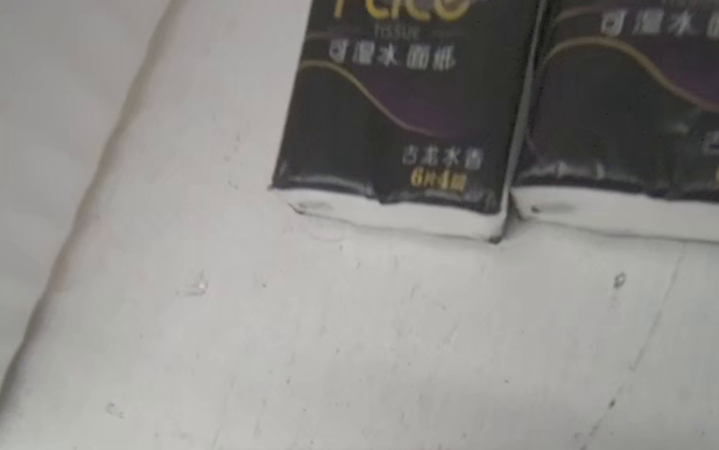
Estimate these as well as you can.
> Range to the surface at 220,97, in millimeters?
About 154 mm from the camera.
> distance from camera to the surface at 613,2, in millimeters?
Depth: 111 mm.
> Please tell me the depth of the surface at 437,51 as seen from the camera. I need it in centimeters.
It's about 11.7 cm away.
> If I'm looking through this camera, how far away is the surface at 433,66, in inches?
That's 4.6 in.
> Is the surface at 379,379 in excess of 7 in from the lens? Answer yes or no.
no
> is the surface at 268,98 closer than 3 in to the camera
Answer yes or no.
no
